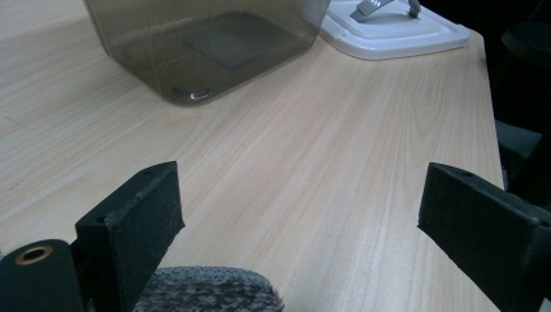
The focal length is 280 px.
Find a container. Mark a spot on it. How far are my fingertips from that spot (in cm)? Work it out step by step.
Where the fingertips would meet: pixel (299, 174), depth ≈ 11.4 cm
Container: pixel (195, 46), depth ≈ 18.8 cm
Ahead = object depth − fingertip depth = 18.8 − 11.4 = 7.4 cm
Right of the fingertips ≈ -6.3 cm
Down from the fingertips ≈ -8.1 cm
Straight-line distance = √(ahead² + right² + down²) = √(7.4² + (-6.3)² + (-8.1)²) = 12.7 cm
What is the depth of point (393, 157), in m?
0.224
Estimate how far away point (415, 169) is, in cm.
21.9
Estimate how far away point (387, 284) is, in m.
0.154
